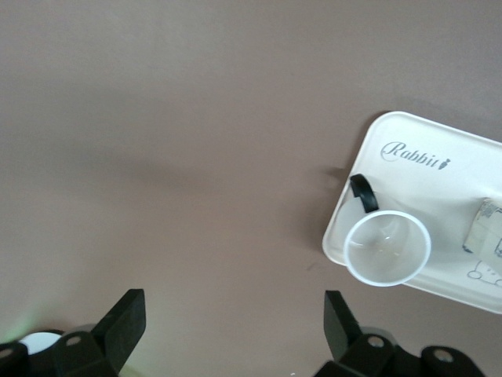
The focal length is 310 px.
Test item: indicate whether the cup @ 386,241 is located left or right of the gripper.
right
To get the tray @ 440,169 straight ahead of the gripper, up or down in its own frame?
up
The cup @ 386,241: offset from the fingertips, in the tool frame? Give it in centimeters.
19.6 centimeters right, 3.0 centimeters down, 26.0 centimeters forward
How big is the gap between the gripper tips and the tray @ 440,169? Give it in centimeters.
about 35.2 centimeters
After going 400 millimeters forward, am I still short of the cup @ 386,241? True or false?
false
